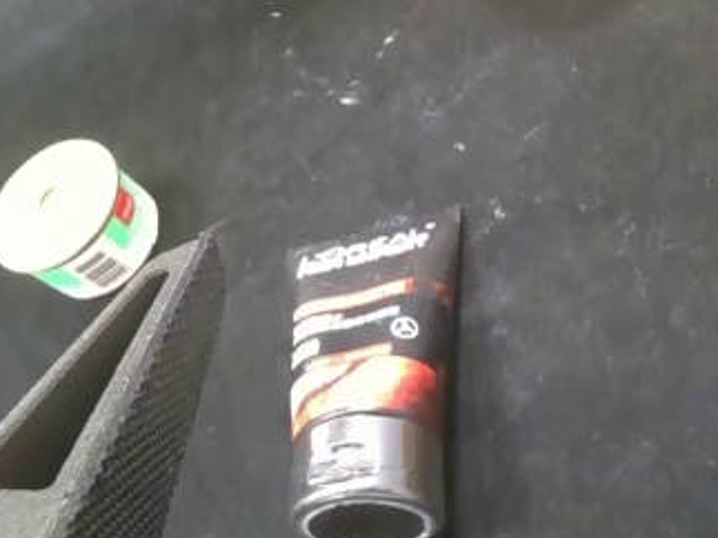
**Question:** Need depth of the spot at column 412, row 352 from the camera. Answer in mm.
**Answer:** 239 mm

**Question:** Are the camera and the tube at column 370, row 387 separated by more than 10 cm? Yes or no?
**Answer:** Yes

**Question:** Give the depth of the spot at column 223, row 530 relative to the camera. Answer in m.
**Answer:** 0.272 m

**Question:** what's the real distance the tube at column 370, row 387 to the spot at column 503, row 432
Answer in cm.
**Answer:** 5.4 cm

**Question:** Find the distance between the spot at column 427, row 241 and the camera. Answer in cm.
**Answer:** 28.1 cm

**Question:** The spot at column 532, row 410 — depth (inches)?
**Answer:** 9.7 in

